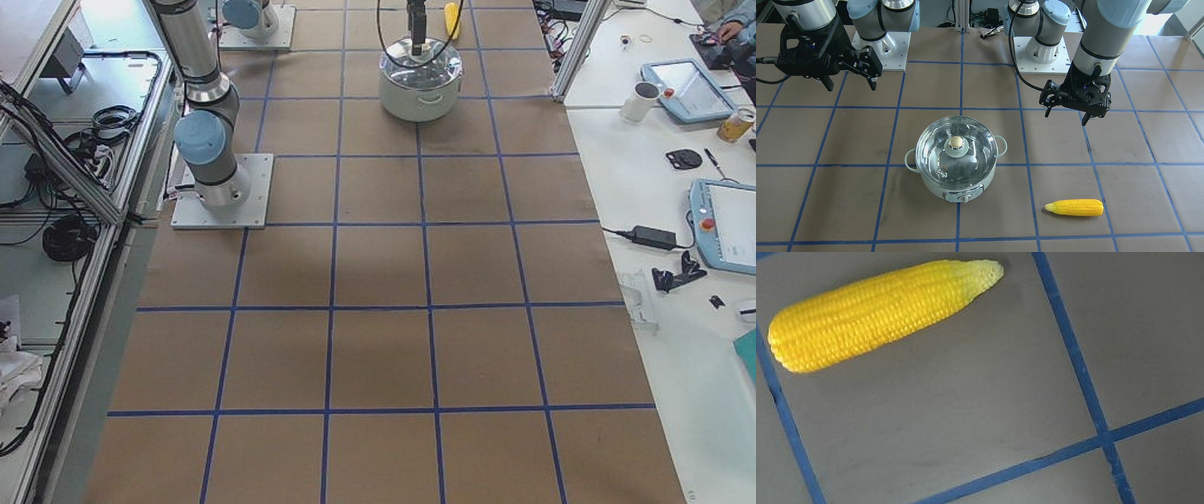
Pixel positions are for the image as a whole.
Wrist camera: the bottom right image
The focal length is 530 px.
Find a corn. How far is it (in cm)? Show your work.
Location: (880, 316)
Edge pixels: (770, 350), (1001, 264)
Size in the image = sqrt((1001 - 770)^2 + (350 - 264)^2) = 246 px
Physical size: about 18.2 cm
Depth = focal length * physical size / size in the image = 530 * 18.2 / 246 = 39.2 cm
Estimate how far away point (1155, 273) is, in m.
0.41
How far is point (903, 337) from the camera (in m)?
0.43
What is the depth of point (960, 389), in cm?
42.9
